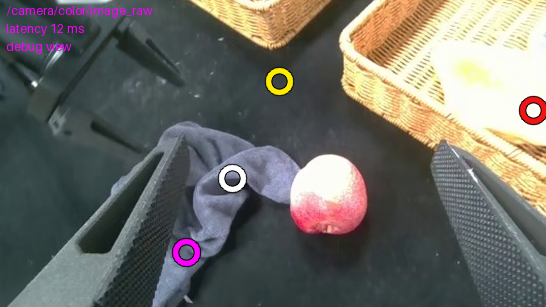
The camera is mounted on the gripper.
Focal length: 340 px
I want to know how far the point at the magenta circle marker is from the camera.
approximately 32.3 cm
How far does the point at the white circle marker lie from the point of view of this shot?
approximately 32.6 cm
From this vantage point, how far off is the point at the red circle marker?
approximately 25.8 cm
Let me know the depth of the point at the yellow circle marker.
approximately 41.2 cm
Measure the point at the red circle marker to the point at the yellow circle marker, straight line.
approximately 25.7 cm
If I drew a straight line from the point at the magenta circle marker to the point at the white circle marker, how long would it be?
approximately 8.4 cm
